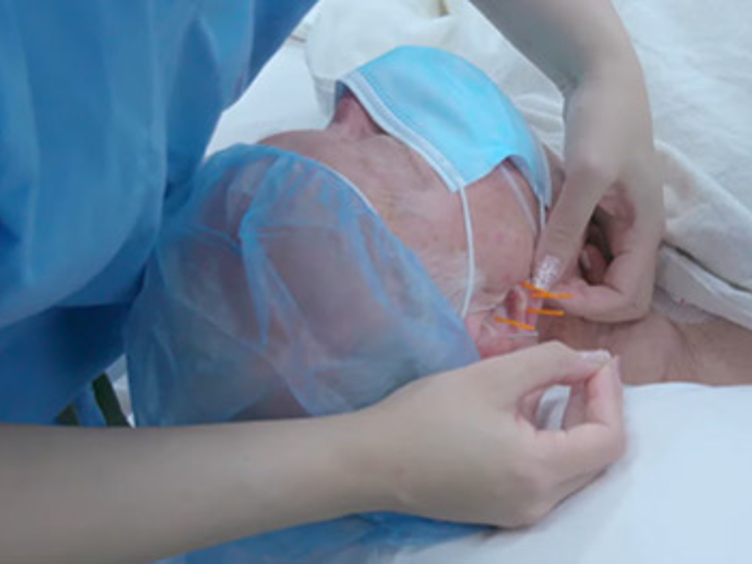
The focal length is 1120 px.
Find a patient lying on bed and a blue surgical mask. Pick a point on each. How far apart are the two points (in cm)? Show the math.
Patient lying on bed: at (513, 259), depth ≈ 66.4 cm
Blue surgical mask: at (451, 125), depth ≈ 67.7 cm
Gap in the image plane ≈ 8.9 cm
Depth gap = 67.7 − 66.4 = 1.3 cm
Total distance = √(gap in the image plane² + depth gap²) = √(8.9² + 1.3²) = 9.0 cm
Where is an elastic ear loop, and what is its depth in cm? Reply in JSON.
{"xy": [470, 252], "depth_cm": 64.0}
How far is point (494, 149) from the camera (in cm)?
67.3
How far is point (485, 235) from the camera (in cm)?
65.0
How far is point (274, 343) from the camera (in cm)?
57.3
